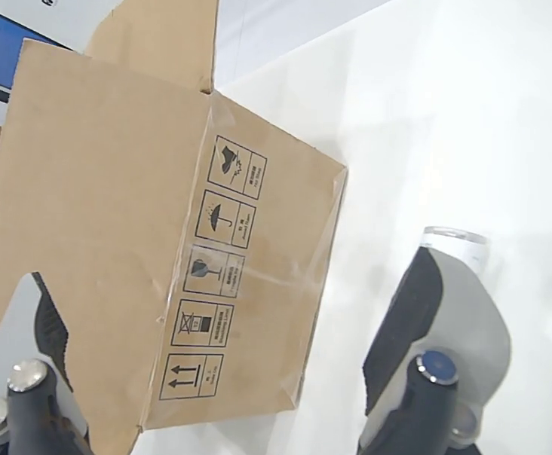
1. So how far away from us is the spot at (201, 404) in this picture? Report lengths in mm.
About 274 mm
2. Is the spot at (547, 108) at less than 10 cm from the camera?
No
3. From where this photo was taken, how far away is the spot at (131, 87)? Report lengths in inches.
About 9.1 in
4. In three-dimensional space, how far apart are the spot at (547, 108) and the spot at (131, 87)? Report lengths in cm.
About 27.5 cm
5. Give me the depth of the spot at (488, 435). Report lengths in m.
About 0.237 m
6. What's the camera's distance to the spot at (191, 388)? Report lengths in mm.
About 266 mm
